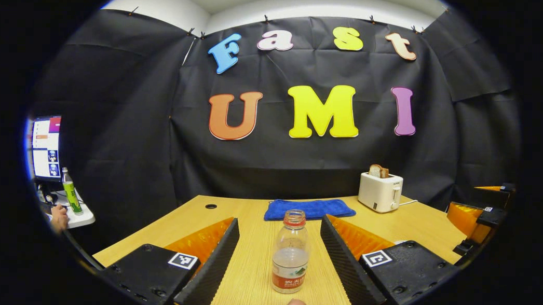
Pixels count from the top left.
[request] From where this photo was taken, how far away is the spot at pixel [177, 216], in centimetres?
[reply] 49.2 centimetres.
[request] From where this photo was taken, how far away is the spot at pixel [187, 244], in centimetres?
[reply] 9.0 centimetres.
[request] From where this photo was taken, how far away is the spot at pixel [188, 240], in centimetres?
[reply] 9.4 centimetres.
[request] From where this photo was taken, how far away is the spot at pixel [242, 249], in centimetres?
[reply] 34.8 centimetres.
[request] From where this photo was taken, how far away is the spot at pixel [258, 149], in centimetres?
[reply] 72.7 centimetres.
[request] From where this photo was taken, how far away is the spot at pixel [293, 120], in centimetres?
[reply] 71.0 centimetres.
